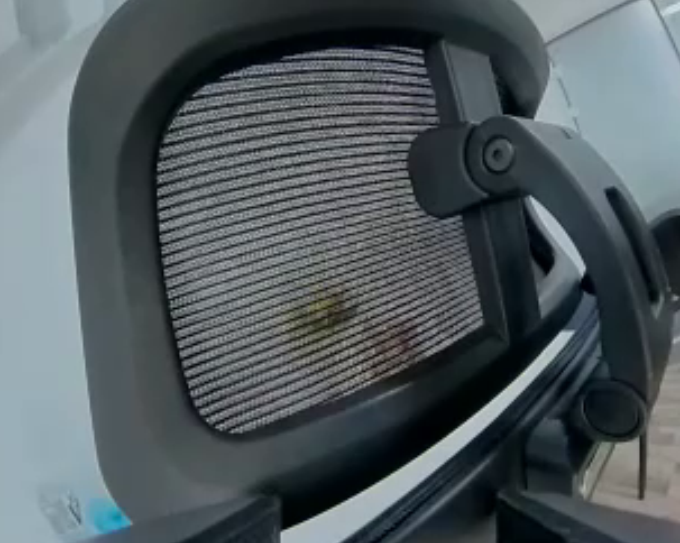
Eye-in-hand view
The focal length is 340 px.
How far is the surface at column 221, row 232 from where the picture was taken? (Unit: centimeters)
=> about 10.7 centimeters
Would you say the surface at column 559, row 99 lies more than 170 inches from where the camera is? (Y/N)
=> N
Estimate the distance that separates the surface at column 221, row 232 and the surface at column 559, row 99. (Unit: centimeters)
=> about 305.4 centimeters
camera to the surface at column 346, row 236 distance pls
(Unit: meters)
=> about 0.116 meters
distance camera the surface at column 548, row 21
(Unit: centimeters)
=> about 210.5 centimeters
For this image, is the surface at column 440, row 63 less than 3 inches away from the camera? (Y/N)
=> N
